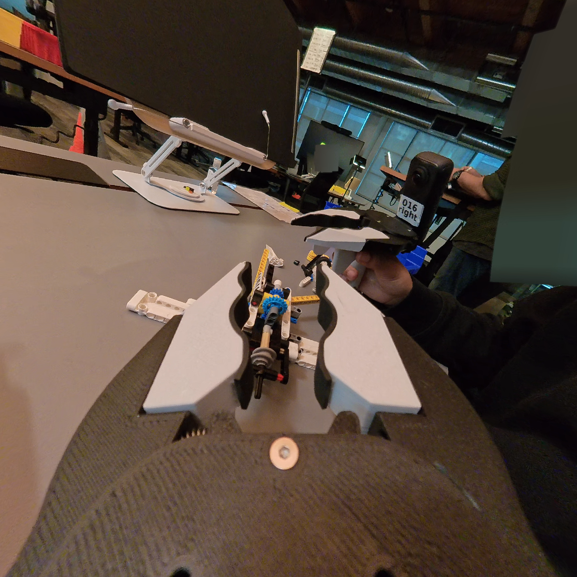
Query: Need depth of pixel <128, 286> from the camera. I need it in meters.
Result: 0.234 meters
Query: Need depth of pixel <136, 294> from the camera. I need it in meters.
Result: 0.216 meters
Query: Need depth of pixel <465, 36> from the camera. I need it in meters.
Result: 3.409 meters
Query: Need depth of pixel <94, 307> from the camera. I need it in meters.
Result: 0.198 meters
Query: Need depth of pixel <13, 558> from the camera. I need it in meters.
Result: 0.091 meters
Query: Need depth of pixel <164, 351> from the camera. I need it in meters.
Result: 0.078 meters
